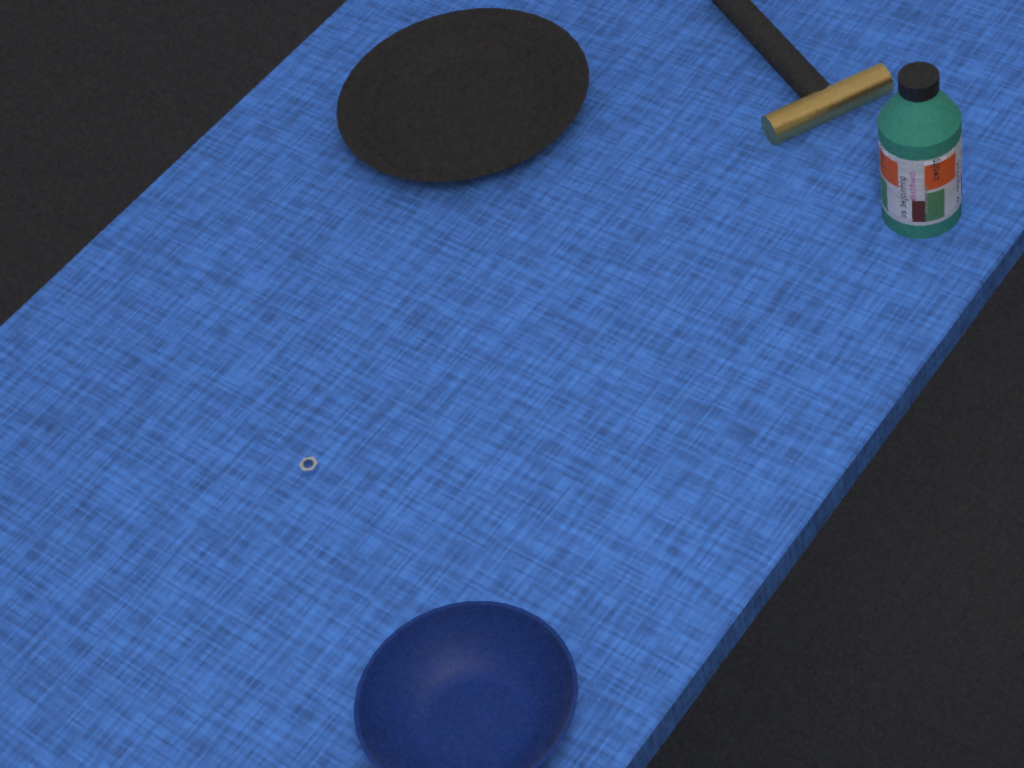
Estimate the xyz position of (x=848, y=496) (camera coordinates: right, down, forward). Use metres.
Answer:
(0.427, 0.143, 2.486)

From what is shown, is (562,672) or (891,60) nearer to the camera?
(562,672)

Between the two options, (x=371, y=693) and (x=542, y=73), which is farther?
(x=542, y=73)

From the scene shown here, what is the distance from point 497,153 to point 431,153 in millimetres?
60

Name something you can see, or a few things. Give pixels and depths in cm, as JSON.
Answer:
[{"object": "plate", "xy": [462, 94], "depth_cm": 171.6}, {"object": "hammer", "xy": [802, 77], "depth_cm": 162.4}]

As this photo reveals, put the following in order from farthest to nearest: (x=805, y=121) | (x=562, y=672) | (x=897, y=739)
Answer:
(x=897, y=739), (x=805, y=121), (x=562, y=672)

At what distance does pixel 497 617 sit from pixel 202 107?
2049mm

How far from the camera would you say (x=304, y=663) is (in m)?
1.36

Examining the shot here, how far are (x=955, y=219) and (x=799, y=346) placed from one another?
16.9 centimetres

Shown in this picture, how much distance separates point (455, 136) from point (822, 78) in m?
0.31

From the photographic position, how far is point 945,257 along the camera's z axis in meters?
1.50

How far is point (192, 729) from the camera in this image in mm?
1342

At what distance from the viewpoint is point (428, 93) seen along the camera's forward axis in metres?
1.73

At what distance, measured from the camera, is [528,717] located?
129.7 centimetres

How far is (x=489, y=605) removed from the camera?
4.329 ft

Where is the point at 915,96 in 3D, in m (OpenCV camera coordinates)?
(0.294, -0.210, 1.428)

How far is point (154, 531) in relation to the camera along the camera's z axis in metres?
1.46

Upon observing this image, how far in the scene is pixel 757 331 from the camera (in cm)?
148.6
